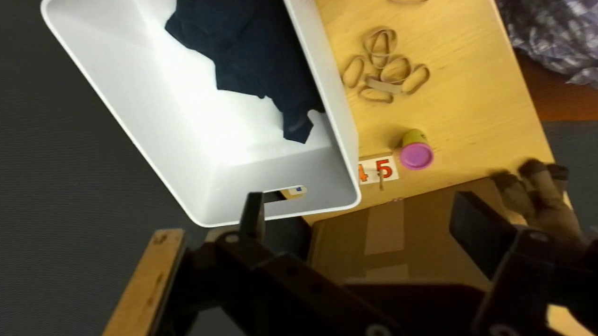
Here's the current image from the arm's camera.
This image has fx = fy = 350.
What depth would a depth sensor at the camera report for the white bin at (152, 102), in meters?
0.531
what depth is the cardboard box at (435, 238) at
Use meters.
0.538
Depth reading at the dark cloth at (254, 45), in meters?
0.438
